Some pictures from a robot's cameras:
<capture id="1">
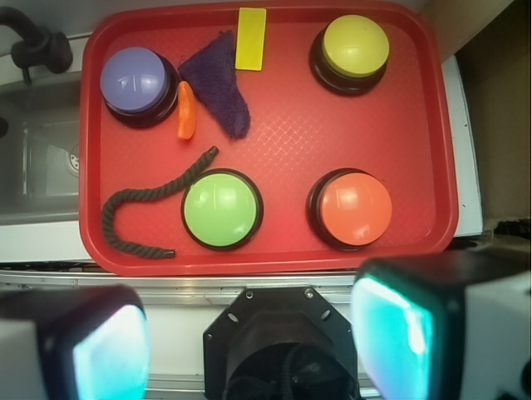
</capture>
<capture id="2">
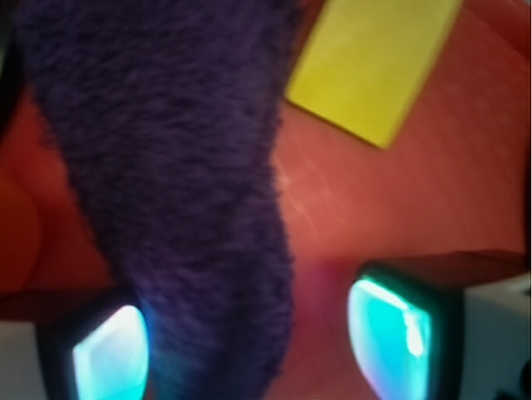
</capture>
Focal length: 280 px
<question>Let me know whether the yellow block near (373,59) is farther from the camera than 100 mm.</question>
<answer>No</answer>
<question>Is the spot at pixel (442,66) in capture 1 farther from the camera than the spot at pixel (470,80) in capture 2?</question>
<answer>Yes</answer>
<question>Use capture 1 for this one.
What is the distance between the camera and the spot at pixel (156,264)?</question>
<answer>282 mm</answer>
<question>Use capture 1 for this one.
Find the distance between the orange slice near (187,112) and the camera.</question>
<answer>285 mm</answer>
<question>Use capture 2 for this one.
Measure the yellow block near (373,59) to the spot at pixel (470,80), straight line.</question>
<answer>46 mm</answer>
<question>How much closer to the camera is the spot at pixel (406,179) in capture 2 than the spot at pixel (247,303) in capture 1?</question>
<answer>186 mm</answer>
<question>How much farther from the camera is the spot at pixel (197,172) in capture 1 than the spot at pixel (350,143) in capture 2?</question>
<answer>214 mm</answer>
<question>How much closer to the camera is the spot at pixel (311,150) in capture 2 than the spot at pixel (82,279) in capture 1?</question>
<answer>214 mm</answer>
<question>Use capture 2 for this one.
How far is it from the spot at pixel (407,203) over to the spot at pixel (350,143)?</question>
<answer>25 mm</answer>
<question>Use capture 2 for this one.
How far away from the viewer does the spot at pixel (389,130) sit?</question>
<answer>74 mm</answer>
